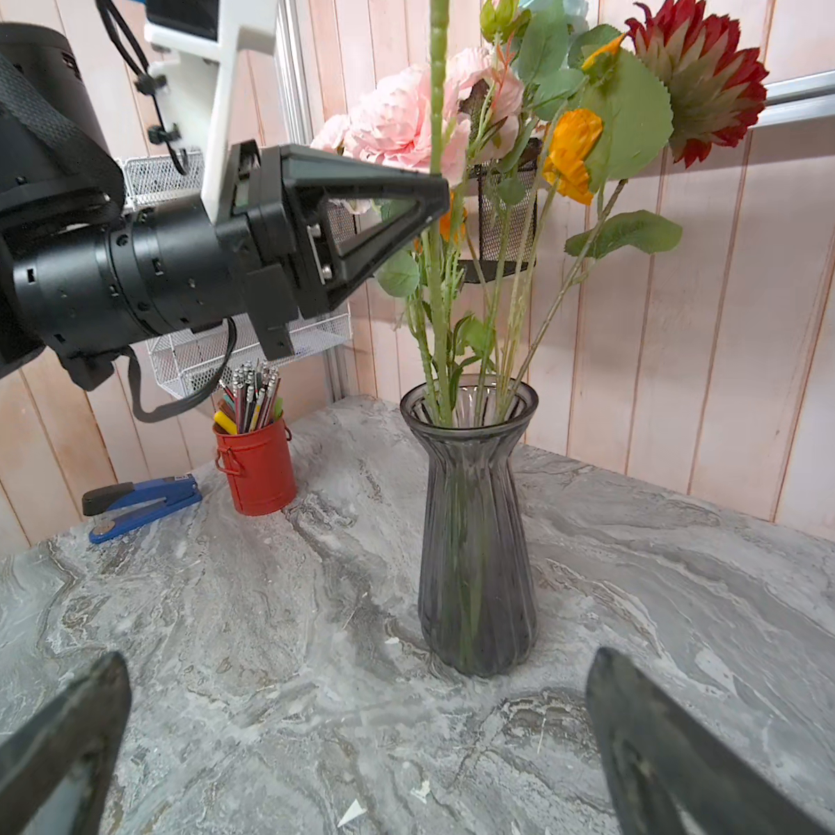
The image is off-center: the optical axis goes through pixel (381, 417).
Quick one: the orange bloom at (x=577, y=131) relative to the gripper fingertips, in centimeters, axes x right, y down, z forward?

[15.4, -23.7, 23.8]

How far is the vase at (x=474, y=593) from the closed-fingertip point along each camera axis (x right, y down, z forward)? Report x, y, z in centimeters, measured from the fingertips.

[8.6, 8.0, 26.3]

